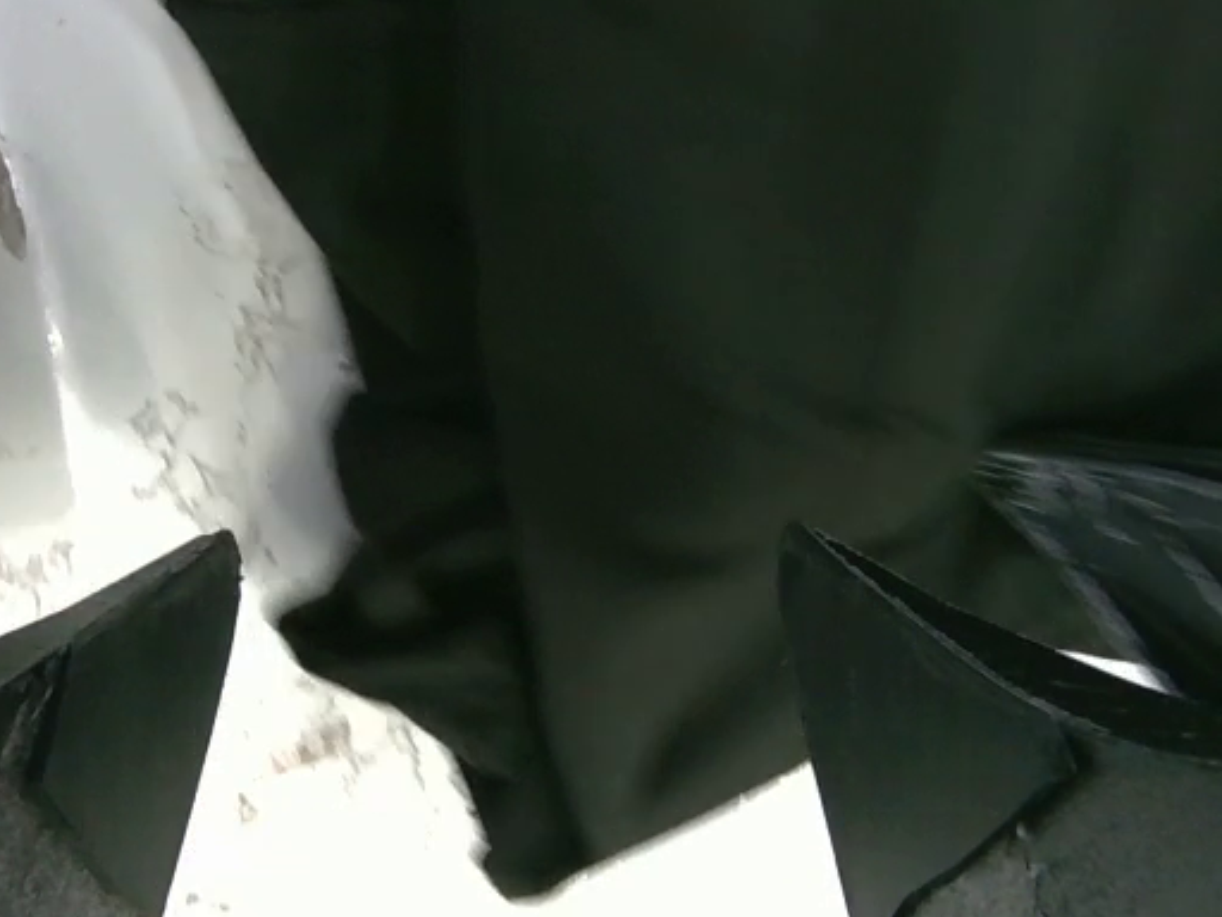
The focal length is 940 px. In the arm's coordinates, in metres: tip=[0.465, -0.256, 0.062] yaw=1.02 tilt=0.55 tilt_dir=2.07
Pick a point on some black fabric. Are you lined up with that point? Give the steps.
Black fabric: pixel (812, 180)
Spot straight below the gripper: (450, 457)
Offset right in the image ≈ 0.067 m
Offset up in the image ≈ 0.052 m
Image right, in the arm's axes = (cos(yaw), sin(yaw)) = (cos(1.02), sin(1.02)) = (0.523, 0.852)
Image up, in the arm's axes = (-sin(yaw), cos(yaw)) = (-0.852, 0.523)
Move = offset right × image right + offset up × image up = 0.067 × (0.523, 0.852) + 0.052 × (-0.852, 0.523) = (-0.009, 0.084) m
New position = tip + move = (0.465, -0.256) + (-0.009, 0.084) = (0.456, -0.172) m
Length of the move = √((-0.009)² + 0.084²) = 0.084 m
Lined up (within 0.02 m)? 0.084 ≥ 0.02, so no
